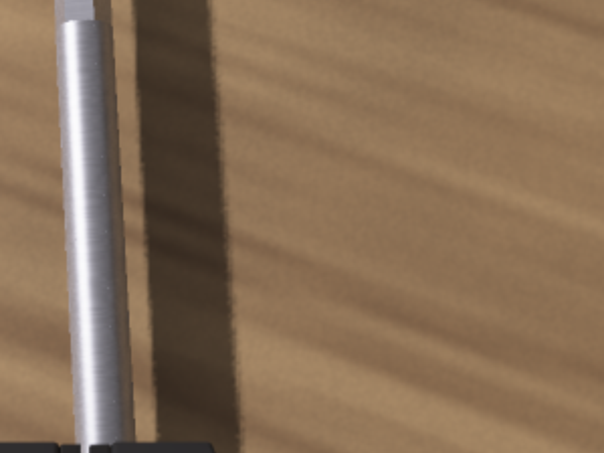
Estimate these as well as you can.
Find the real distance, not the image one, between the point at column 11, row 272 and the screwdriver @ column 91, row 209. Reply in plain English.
I'd say 0.6 in.
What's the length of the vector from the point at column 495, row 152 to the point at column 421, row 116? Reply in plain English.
Estimated: 0.3 in.
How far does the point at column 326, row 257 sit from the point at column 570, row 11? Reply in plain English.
Best guess: 1.5 in.
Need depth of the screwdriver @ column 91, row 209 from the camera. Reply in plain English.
Roughly 6.8 in from the viewpoint.
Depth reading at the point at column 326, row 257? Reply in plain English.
7.2 in, roughly.
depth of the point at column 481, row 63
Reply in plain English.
Looks like 7.3 in.
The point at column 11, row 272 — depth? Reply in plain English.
7.3 in.
